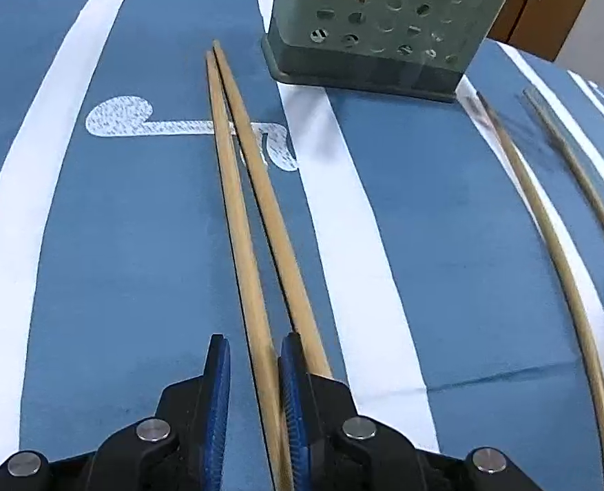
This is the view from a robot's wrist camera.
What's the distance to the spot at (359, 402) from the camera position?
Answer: That's 13.1 centimeters.
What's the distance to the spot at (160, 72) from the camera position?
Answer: That's 21.1 centimeters.
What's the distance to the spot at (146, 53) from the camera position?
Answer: That's 21.9 centimeters.
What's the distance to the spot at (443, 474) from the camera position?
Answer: That's 7.3 centimeters.
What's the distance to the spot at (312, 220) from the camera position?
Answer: That's 17.2 centimeters.
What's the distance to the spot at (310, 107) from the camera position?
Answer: That's 22.0 centimeters.
